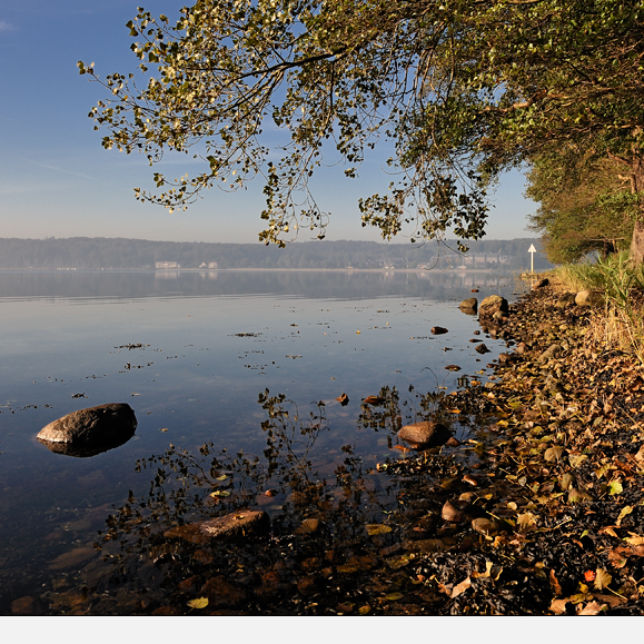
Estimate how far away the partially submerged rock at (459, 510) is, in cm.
490.6
